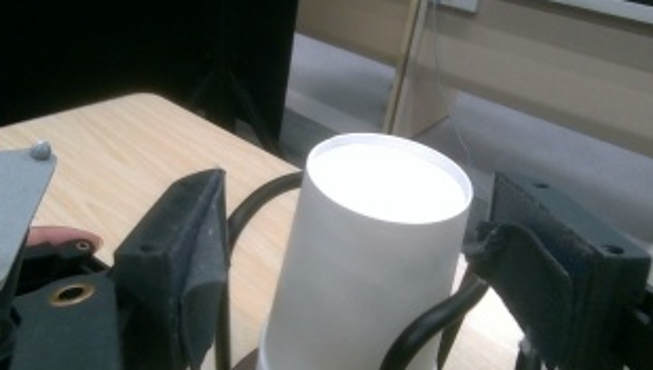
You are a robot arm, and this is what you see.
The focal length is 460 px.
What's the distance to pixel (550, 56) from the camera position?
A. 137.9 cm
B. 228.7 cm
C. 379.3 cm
A
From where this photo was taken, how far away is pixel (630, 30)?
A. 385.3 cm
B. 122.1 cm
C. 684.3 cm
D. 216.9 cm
B
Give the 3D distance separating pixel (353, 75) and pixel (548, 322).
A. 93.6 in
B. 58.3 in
A
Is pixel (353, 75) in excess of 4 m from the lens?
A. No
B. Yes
A
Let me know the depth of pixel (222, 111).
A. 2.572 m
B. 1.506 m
B
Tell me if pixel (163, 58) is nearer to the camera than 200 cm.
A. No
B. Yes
B
